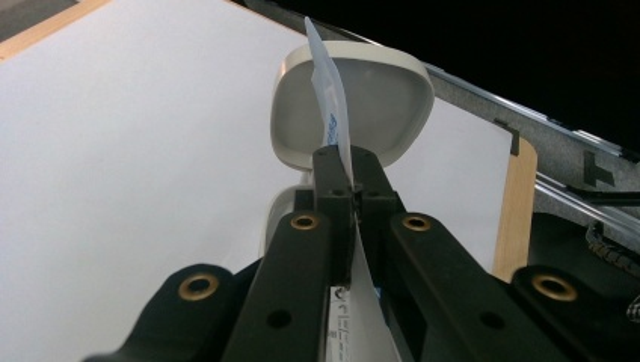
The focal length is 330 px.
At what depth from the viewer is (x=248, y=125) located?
0.33 m

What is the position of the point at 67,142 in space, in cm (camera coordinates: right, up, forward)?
(-22.0, 3.4, 28.3)

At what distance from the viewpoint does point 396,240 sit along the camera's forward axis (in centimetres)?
7.5

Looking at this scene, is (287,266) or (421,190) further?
(421,190)

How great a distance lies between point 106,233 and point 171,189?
0.06 metres

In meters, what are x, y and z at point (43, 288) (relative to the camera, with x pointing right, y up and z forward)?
(-0.190, -0.074, 0.222)

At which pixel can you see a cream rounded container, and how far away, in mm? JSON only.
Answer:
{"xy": [385, 103], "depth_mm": 158}

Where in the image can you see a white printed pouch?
(329, 113)

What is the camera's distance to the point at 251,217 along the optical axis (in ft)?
0.92

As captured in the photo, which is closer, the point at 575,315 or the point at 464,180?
the point at 575,315

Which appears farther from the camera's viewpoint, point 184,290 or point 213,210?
point 213,210

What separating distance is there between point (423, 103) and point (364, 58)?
4.0cm

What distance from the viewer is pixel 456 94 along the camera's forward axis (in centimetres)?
140.8

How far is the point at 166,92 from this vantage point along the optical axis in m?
0.33

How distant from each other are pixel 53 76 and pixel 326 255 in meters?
0.38

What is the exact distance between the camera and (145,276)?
239mm

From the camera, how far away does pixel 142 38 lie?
1.215 feet

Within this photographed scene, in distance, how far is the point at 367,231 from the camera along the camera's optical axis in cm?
9.0

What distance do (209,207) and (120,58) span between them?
0.682 ft
